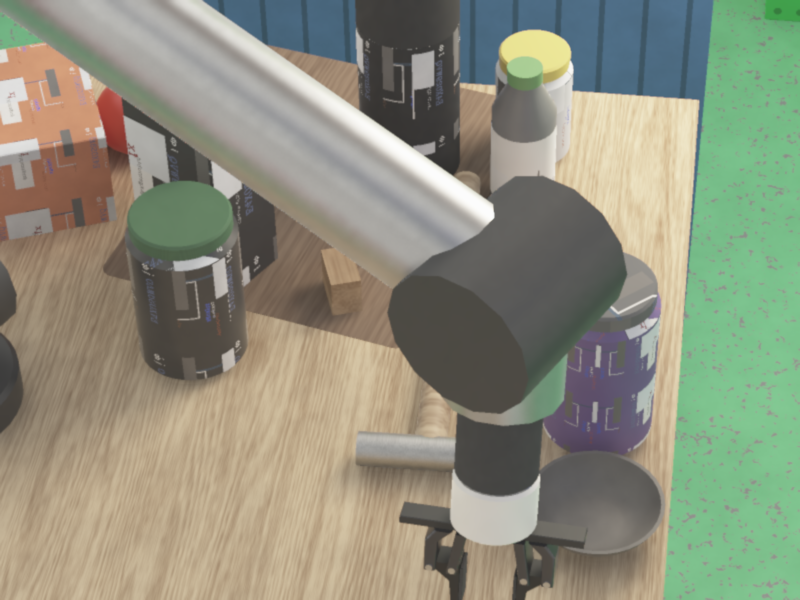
Now determine: the surface at 431,39 or the surface at 91,20, which is farther from the camera? The surface at 431,39 is deeper.
What's the camera depth reading for the bowl located at 601,500? Around 1.69 meters.
depth of the surface at 412,30 It's about 1.84 meters away.
